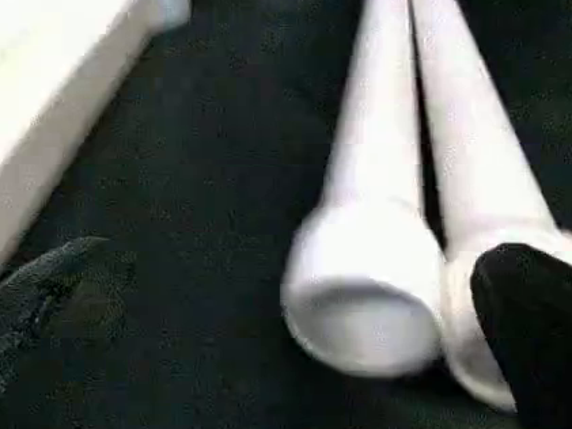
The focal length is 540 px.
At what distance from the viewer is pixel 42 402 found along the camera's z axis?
0.07m

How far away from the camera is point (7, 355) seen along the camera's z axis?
0.202 feet

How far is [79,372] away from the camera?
76mm

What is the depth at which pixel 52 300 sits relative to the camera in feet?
0.24

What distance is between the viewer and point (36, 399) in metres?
0.07

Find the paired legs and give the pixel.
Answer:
[394,209]
